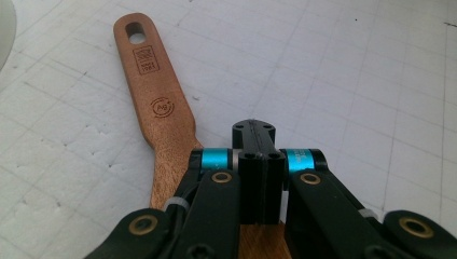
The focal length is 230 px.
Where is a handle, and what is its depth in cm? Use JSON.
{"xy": [164, 112], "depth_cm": 11.3}
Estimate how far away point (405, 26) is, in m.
0.164
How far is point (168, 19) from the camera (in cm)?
15.7
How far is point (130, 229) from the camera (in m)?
0.052
